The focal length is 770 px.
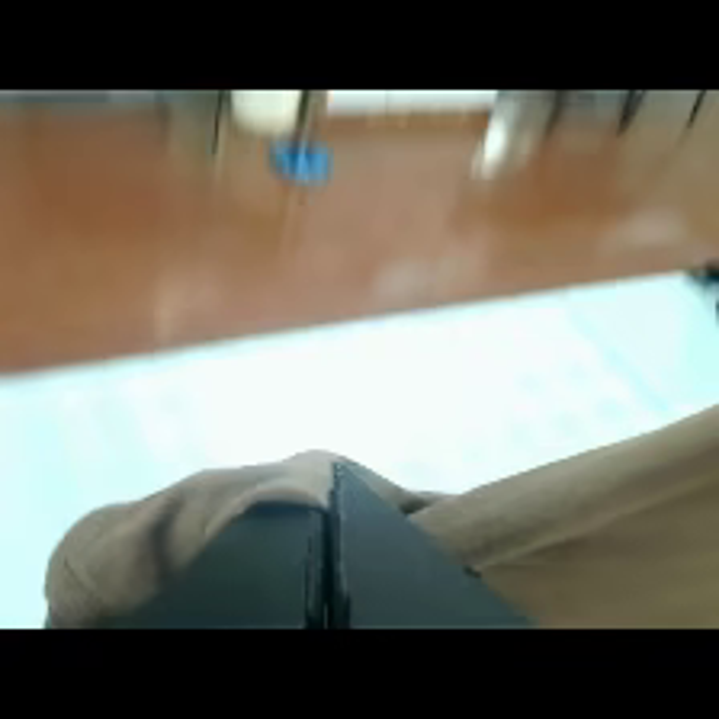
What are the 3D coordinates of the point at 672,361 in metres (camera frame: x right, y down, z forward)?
(0.485, -0.016, 1.108)

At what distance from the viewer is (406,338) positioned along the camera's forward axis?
102.3 cm

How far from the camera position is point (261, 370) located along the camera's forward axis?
924 millimetres

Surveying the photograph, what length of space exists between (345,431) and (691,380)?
53.4 cm

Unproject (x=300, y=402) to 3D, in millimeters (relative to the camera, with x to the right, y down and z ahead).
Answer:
(-41, 36, 902)

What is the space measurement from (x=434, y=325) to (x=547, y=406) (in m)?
0.184

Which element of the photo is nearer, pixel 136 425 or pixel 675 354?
pixel 136 425

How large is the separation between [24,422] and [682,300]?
38.84 inches

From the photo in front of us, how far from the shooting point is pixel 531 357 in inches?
41.25

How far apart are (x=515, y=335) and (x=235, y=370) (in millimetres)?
404

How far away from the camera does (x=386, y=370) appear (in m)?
0.971

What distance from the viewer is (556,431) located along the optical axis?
96.1 cm

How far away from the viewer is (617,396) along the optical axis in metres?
1.032

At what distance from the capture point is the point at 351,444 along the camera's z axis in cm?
87.4

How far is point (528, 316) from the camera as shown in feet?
3.643

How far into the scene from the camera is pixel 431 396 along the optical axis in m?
0.958

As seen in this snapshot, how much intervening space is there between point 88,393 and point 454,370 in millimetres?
452

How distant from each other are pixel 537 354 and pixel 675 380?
205 mm

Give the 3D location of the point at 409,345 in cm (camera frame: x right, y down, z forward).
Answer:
(9.7, -3.5, 101.5)
